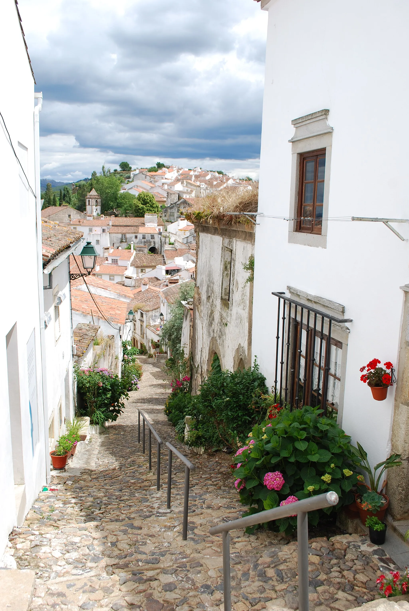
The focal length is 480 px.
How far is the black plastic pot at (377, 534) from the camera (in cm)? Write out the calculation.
Endpoints: (383, 523), (383, 544)
True size ≈ 18.2 cm
Size in the image = 544 − 523 = 21 px
Depth = focal length × true size / size in the image = 480 × 18.2 / 21 = 416.0 cm
